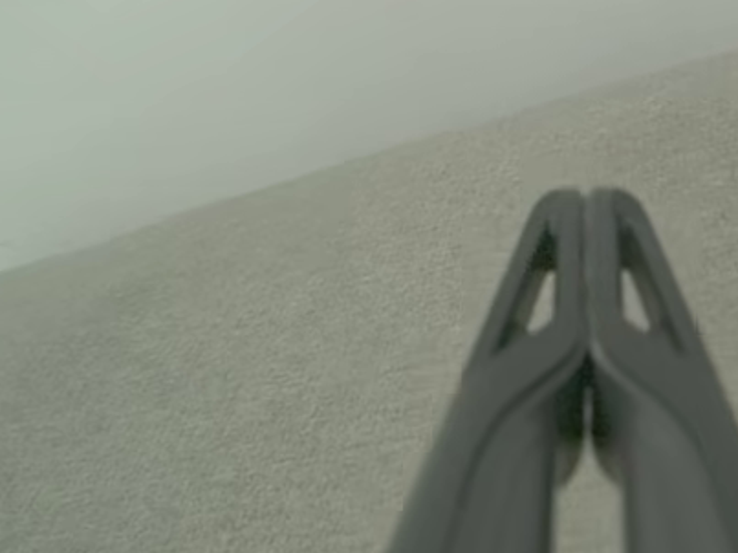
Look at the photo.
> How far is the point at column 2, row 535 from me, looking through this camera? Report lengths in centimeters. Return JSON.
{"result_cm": 38.9}
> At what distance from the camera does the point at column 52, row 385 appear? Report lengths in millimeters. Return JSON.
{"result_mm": 471}
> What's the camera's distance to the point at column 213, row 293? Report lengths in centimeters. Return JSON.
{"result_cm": 46.7}
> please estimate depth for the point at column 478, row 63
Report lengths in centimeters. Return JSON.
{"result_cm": 67.7}
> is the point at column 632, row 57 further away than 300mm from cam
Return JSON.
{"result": true}
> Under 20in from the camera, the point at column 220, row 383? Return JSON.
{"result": true}
